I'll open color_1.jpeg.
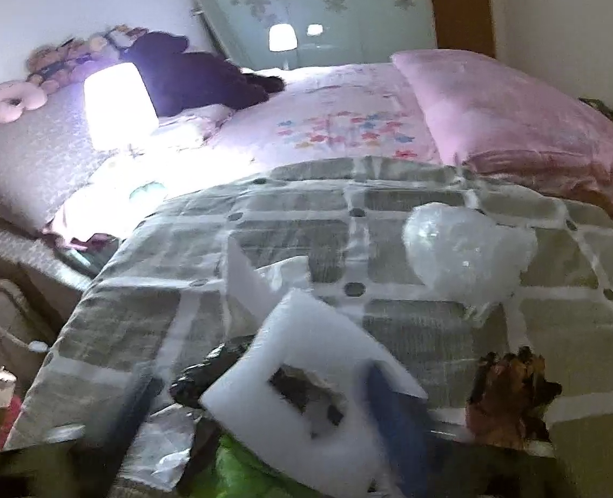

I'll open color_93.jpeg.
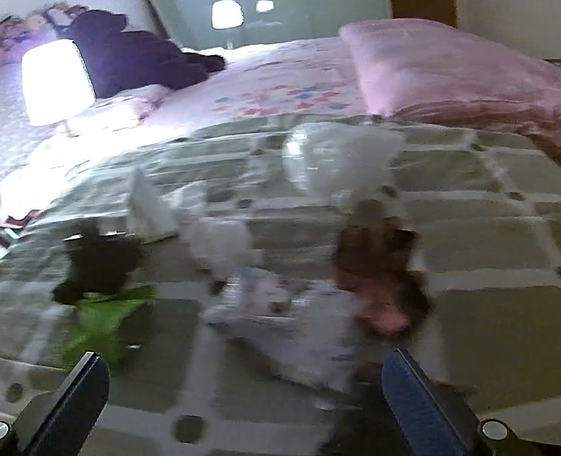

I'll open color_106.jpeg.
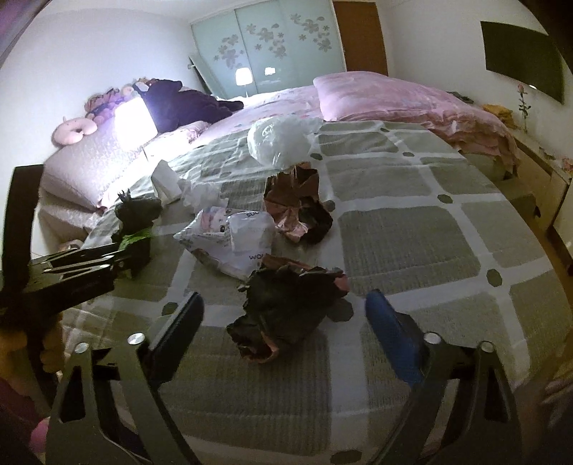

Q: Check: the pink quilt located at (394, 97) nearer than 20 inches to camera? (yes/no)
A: no
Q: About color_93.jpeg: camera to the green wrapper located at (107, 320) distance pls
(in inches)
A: 7.4 inches
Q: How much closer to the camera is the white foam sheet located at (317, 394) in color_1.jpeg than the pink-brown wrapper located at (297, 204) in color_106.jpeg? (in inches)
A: 2.3 inches
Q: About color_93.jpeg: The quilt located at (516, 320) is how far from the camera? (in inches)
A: 7.2 inches
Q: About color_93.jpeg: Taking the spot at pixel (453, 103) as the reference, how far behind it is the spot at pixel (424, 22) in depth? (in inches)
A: 43.6 inches
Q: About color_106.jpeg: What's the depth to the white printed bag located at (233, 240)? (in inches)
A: 5.9 inches
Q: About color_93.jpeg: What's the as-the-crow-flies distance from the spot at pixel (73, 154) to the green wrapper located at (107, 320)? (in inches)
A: 38.2 inches
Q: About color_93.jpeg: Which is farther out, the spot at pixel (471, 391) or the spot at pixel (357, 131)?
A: the spot at pixel (357, 131)
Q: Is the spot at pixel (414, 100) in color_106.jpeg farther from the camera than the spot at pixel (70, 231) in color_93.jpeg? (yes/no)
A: yes
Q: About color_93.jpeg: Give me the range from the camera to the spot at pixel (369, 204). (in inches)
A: 11.3 inches
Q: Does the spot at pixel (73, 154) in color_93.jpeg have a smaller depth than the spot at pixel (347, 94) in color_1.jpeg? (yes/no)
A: yes
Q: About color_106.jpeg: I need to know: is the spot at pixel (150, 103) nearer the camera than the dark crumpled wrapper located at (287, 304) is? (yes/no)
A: no
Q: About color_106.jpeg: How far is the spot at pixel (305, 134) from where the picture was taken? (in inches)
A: 8.7 inches
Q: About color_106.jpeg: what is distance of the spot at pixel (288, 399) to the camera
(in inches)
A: 3.7 inches
